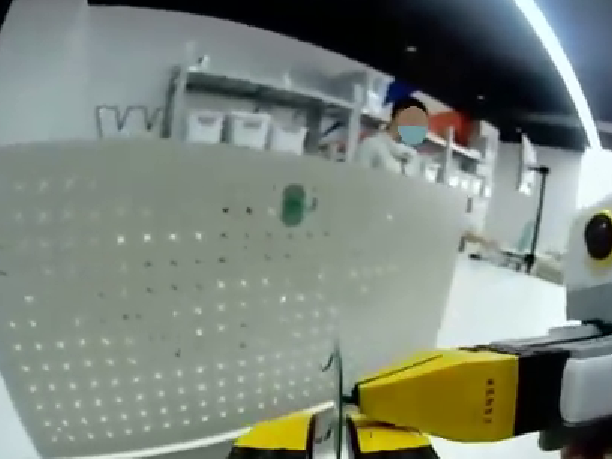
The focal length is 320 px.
[request] How far into the scene is the spot at pixel (461, 426), counting from the camera (mm)? Number only.
[reply] 69
[request] whether the spot at pixel (417, 200) is farther from the viewer than the spot at pixel (465, 87)
[reply] No.
[request] I need the actual distance from the spot at pixel (417, 200) to the spot at pixel (359, 315), not the on-screen one. [mm] Number only.
[reply] 196
[request] What distance is the spot at pixel (318, 174) from the camera at (mm)? Number only.
[reply] 361
